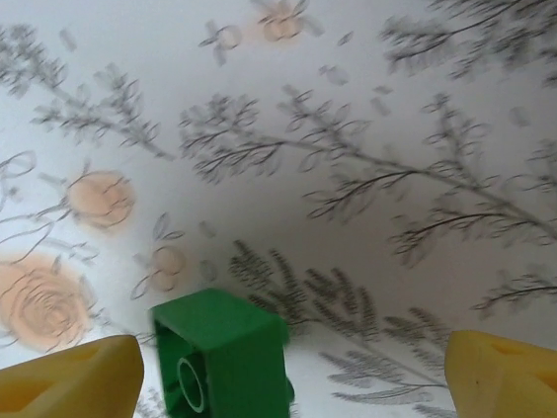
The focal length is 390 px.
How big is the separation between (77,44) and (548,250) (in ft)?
0.469

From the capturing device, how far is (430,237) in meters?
0.108

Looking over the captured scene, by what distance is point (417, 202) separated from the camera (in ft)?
0.349

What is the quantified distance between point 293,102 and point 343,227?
37 mm

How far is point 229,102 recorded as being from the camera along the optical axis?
105 millimetres

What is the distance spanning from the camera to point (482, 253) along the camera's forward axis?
10.8 centimetres

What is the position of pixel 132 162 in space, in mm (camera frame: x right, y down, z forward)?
(-41, -13, 109)

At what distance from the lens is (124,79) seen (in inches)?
4.16

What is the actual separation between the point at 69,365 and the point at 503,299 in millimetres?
111

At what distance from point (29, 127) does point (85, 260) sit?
1.60 inches

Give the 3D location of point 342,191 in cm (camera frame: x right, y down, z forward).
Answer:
(1.8, -0.5, 10.7)

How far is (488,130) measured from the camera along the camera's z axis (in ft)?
0.335

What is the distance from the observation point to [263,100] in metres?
0.104

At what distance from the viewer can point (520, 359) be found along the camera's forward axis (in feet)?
0.238

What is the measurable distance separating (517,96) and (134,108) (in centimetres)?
10.4

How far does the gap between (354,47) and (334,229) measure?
0.162 feet

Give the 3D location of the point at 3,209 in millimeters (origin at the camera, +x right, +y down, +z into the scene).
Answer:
(-80, 0, 114)

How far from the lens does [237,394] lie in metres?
0.085
